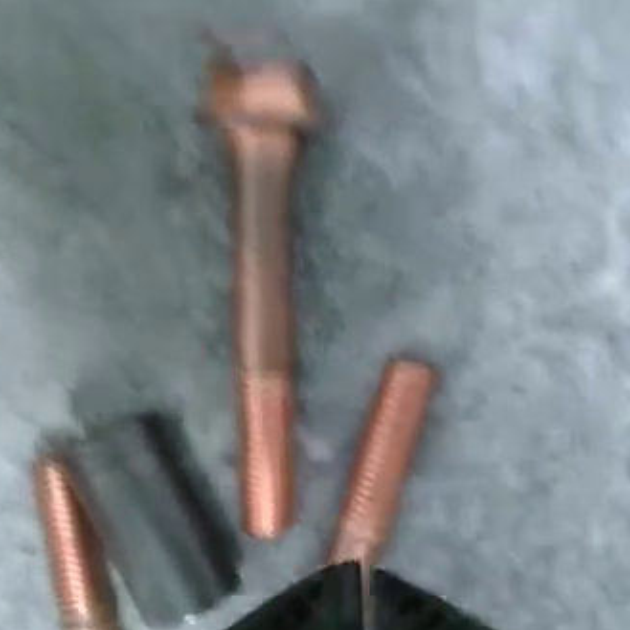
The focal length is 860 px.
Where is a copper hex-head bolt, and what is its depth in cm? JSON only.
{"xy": [259, 102], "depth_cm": 12.5}
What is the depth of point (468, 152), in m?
0.14
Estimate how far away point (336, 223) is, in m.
0.14
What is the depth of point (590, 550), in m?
0.15
